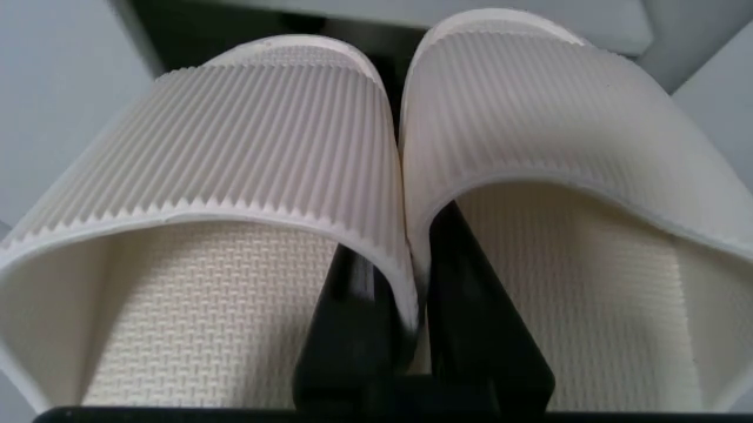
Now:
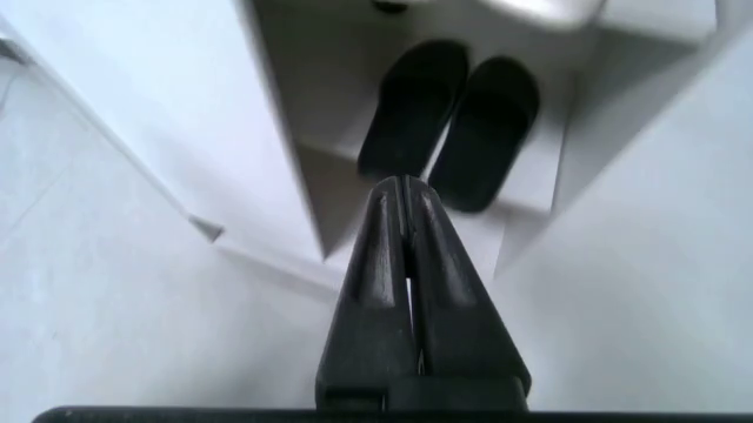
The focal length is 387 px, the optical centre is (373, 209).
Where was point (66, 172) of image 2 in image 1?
out of view
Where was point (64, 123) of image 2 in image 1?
out of view
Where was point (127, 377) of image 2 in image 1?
out of view
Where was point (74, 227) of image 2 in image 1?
out of view
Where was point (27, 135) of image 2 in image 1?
out of view
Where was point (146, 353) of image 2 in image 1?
out of view
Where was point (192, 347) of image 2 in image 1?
out of view
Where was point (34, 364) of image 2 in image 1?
out of view
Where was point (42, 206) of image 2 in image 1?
out of view
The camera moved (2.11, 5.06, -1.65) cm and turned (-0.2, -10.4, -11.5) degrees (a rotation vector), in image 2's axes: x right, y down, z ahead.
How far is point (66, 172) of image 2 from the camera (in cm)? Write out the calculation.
In image 1: out of view, so can't triangulate
Estimated depth ≈ 96.7 cm
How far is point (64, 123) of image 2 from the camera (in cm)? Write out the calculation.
In image 1: out of view, so can't triangulate
Estimated depth ≈ 104.1 cm
